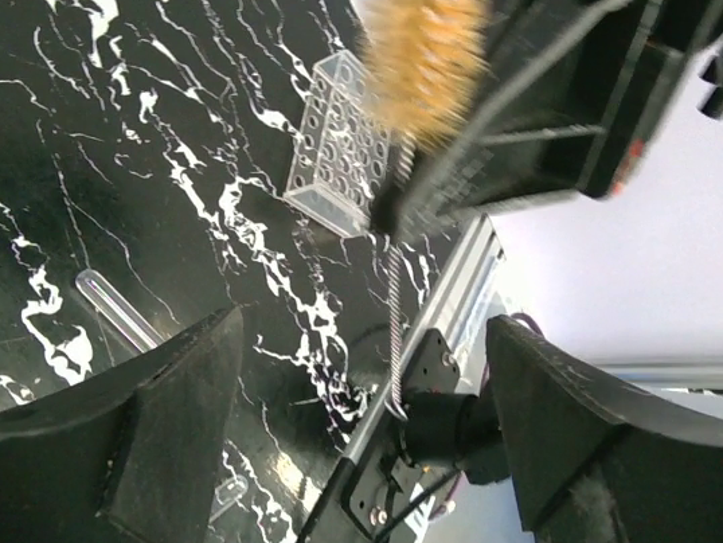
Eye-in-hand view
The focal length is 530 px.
Which one's nearer, the point at column 640, row 448 or the point at column 308, row 101?

the point at column 640, row 448

Could you estimate how far the point at column 164, row 524 is from the camera?

about 9.6 centimetres

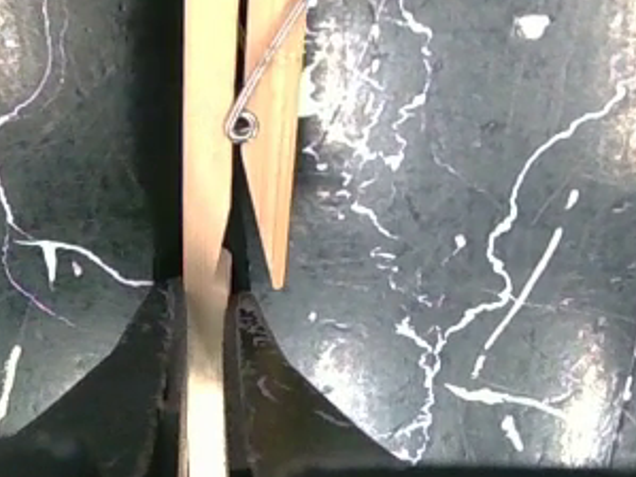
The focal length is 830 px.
Which one's nearer, the point at column 475, row 384 or the point at column 39, row 99?

the point at column 39, row 99

Could you estimate how far the point at column 126, row 71 is from the camera?

about 12.5 centimetres

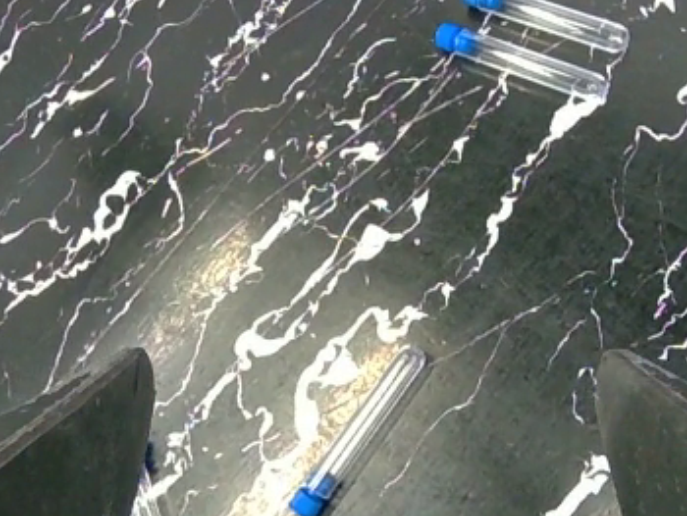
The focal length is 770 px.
Which one's nearer, the point at column 664, row 32 or the point at column 120, row 124?

the point at column 664, row 32

Could you estimate how far the point at column 2, row 85 is from the camera?

about 50.9 centimetres

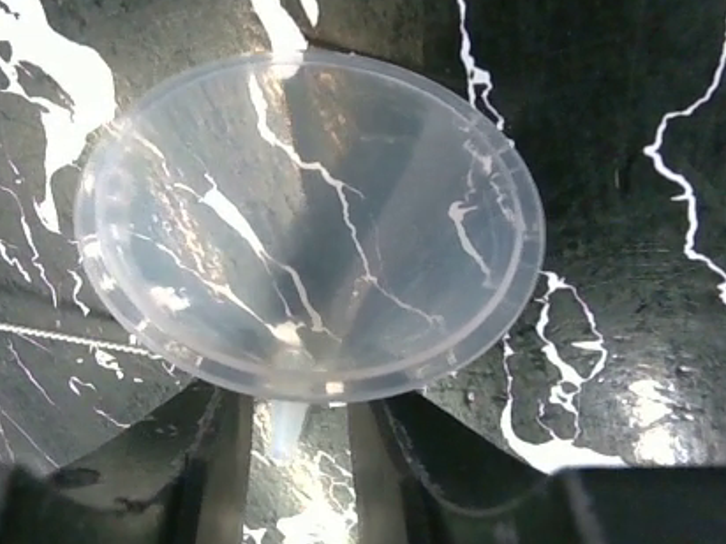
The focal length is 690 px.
Which one's nearer, the point at column 270, row 462 or the point at column 242, row 71?

the point at column 242, row 71

Could you estimate how far the point at column 610, row 536 is from the camera?

about 3.3 centimetres

